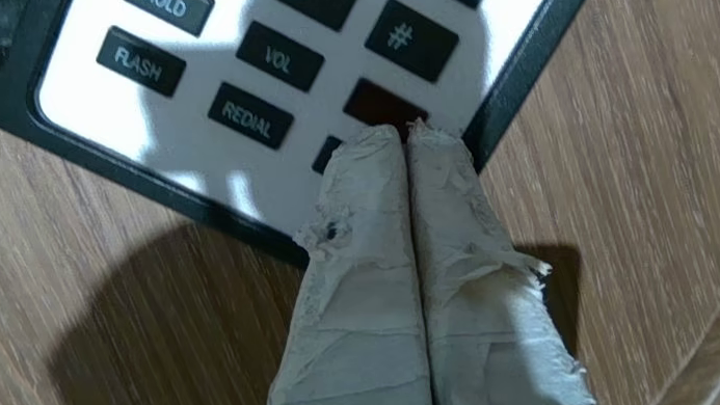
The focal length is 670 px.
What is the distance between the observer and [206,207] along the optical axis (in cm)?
13.0

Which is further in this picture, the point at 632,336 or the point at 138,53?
the point at 632,336

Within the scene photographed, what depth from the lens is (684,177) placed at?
0.573ft

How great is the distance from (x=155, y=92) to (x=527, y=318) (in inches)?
3.04

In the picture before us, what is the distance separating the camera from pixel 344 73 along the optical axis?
0.121 meters

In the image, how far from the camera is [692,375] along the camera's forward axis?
0.184 m

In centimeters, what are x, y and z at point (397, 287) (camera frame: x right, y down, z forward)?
(0.5, 1.1, 8.7)

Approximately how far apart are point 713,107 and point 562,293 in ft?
0.201

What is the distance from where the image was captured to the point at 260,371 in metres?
0.171

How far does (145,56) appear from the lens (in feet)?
0.390

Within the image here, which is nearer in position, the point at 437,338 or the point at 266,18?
the point at 437,338

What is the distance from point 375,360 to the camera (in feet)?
0.260

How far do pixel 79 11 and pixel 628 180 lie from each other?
0.134m

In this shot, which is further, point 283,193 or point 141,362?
point 141,362

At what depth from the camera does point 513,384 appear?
7.8cm

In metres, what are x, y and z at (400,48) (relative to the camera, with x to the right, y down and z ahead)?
(0.007, -0.027, 0.119)

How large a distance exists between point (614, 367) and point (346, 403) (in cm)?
13.0
